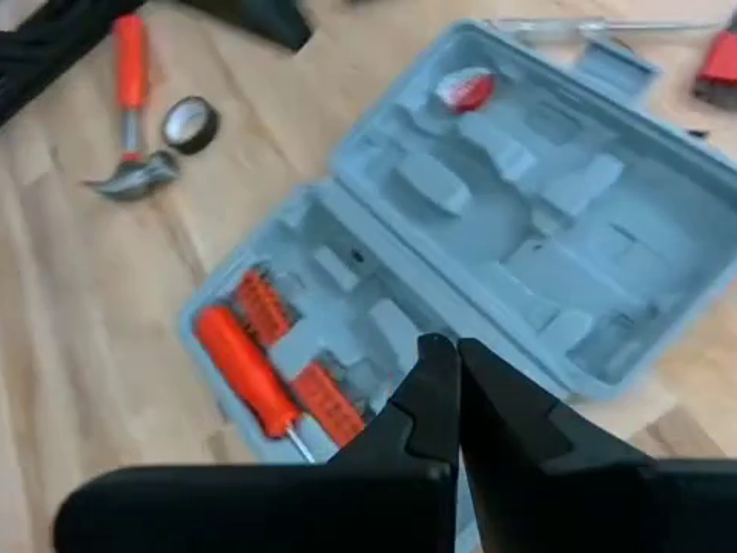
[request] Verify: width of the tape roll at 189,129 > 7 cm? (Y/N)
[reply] N
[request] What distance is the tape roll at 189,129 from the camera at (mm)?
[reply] 369 mm
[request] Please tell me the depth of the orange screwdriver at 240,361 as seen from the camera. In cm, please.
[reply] 27.5 cm
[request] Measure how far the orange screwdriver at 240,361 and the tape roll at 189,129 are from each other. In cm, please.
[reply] 19.6 cm
